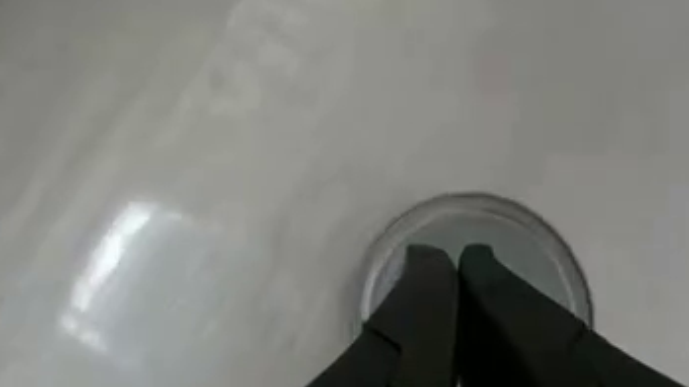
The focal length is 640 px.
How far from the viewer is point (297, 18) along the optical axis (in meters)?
0.255

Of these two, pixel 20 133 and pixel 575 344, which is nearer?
pixel 575 344

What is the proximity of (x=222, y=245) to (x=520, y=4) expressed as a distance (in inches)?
6.30

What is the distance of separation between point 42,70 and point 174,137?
0.176 feet

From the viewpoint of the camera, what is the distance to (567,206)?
0.832 ft

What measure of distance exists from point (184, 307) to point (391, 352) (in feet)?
0.566

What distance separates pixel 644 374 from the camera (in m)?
0.062

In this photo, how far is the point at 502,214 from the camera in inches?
9.81

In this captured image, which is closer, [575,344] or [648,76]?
[575,344]

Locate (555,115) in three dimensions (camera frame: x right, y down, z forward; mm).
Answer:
(89, -33, 261)

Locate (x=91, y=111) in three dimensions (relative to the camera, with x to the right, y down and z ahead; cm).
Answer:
(-9.2, -3.0, 23.9)

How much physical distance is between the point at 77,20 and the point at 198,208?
0.085 metres

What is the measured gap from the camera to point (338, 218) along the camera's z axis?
0.791ft

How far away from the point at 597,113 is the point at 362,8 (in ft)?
0.356

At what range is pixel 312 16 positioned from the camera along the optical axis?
25.6 centimetres

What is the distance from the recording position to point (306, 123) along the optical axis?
0.247 metres

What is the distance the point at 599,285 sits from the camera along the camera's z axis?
249 millimetres

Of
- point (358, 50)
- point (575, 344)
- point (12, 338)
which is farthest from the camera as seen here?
point (358, 50)

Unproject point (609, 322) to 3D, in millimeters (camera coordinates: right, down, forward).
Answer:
(104, 51, 246)

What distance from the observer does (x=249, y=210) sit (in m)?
0.238

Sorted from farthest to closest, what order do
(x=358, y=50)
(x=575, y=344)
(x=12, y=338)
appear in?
(x=358, y=50) → (x=12, y=338) → (x=575, y=344)

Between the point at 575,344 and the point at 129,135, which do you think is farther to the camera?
the point at 129,135

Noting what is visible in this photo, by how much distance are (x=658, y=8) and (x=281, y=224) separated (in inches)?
7.71
